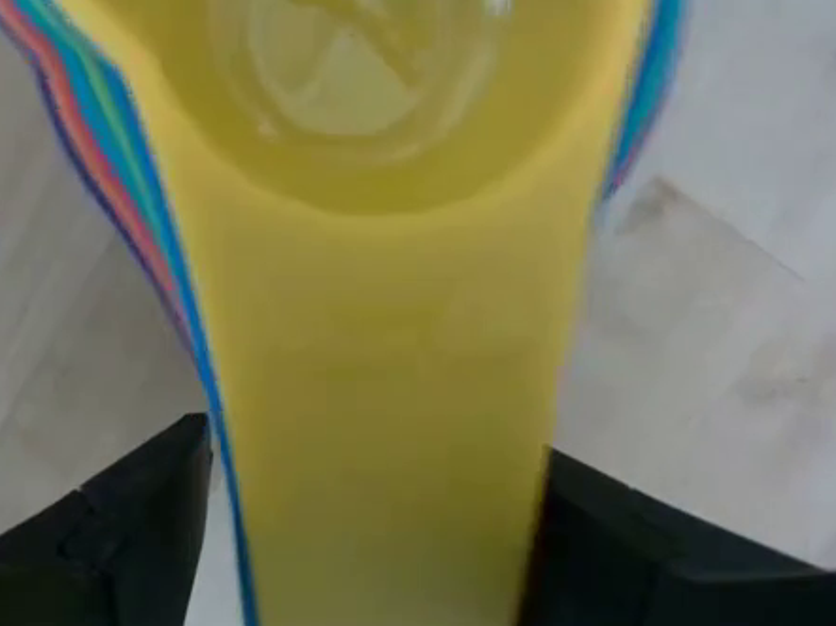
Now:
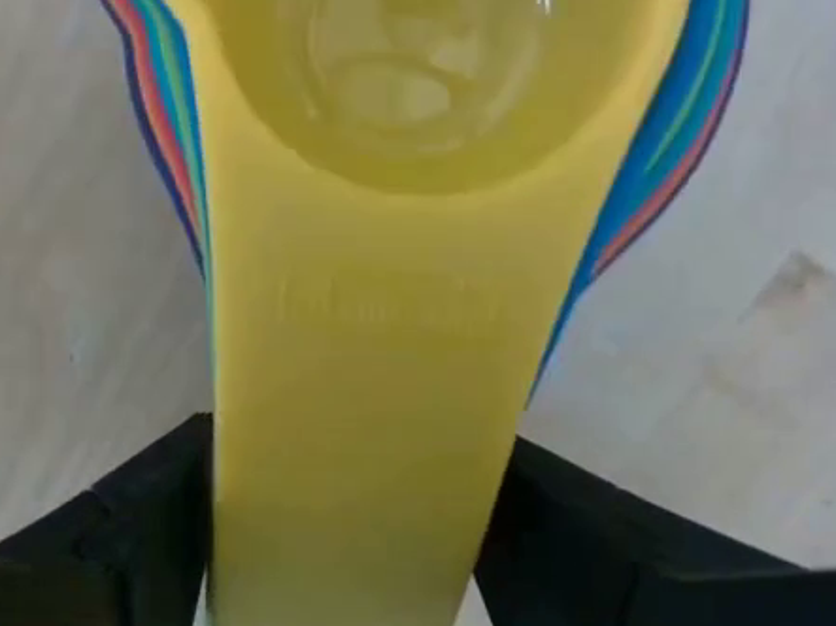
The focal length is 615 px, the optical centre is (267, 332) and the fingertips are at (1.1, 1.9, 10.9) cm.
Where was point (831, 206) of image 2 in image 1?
[685, 131]
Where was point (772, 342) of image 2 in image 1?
[637, 270]
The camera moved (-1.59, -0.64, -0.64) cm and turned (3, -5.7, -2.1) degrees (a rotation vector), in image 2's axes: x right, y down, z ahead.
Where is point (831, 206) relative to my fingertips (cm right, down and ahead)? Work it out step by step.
Match in image 1: (685, 131)
Lens distortion: small
Without the rotation = (685, 131) rotated by (-3, 5.7, 2.1) degrees = (781, 169)
Shift in x = 781 − 831 = -50 px
Pixels from centre = 781 − 267 = 514 px
Depth = (focal length × move right − pixels from centre × move ahead) ÷ shift = (615 × (-1.59) − 514 × (-0.64)) ÷ (-50) = (-977.85 − (-328.96)) ÷ (-50) = -648.89 ÷ (-50) = 13.0 cm
Right of the camera ≈ 12.1 cm
Down from the camera ≈ -2.7 cm
From the fingertips = (right, down, depth) − fingertips = (12.1, -2.7, 13.0) − (1.1, 1.9, 10.9) = (11.0, -4.6, 2.1) cm
Would closing now pinch that exact spot? no
